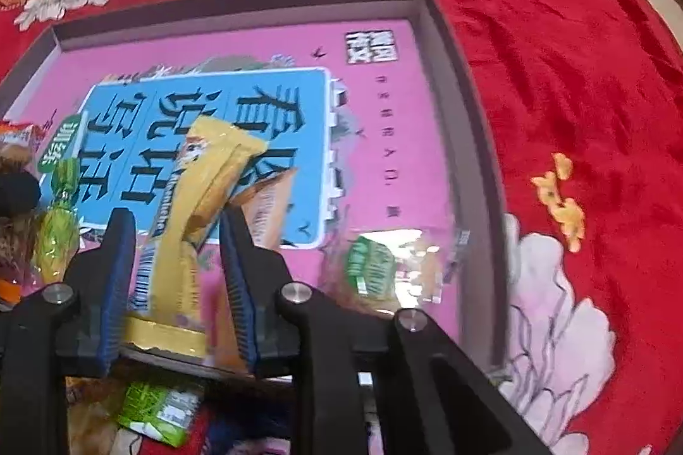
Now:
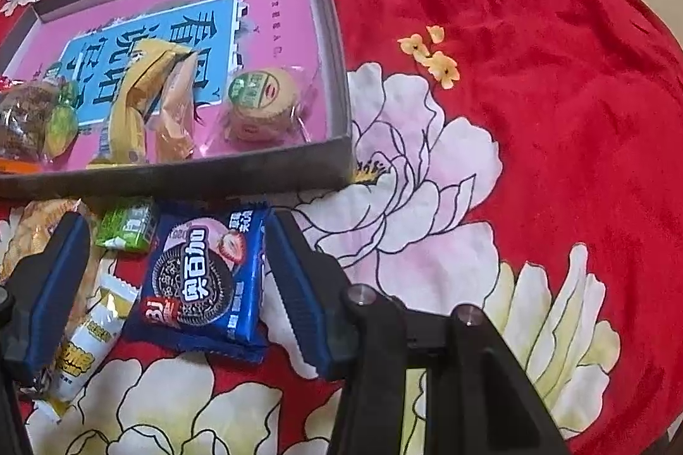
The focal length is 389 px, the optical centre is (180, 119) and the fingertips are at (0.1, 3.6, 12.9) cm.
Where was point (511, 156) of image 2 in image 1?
[626, 354]
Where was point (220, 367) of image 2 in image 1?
out of view
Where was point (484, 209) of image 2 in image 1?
[587, 418]
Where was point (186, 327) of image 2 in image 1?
out of view
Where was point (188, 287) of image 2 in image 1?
out of view
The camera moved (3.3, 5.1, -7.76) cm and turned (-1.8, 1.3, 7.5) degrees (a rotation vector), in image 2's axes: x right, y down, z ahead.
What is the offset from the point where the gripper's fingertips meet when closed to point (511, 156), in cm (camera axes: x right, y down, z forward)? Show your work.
Same point in image 1: (626, 354)
Lens distortion: too large to triangulate
Depth ≈ 13.3 cm
Right of the camera ≈ 15.6 cm
Down from the camera ≈ 1.7 cm
Offset = (right, down, depth) − fingertips = (15.6, 1.7, 13.3) − (0.1, 3.6, 12.9) = (15.5, -1.9, 0.4) cm
Between the fingers? no
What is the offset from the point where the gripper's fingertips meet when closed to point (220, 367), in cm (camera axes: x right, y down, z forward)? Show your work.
Same point in image 1: out of view, so can't triangulate
Depth ≈ 13.6 cm
Right of the camera ≈ 1.6 cm
Down from the camera ≈ 10.2 cm
Offset = (right, down, depth) − fingertips = (1.6, 10.2, 13.6) − (0.1, 3.6, 12.9) = (1.5, 6.6, 0.7) cm
Between the fingers? no
